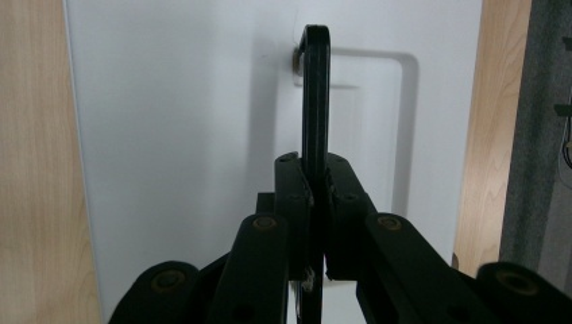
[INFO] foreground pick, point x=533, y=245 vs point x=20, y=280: Point x=20, y=280
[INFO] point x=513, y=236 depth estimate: 46.1 inches
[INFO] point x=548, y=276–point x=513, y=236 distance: 11.0 inches
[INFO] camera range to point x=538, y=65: 42.9 inches
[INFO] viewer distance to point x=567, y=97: 44.8 inches
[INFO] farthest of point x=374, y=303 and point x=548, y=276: Point x=548, y=276
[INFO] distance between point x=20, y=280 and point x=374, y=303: 13.1 inches
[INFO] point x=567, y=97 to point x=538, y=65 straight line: 7.6 inches
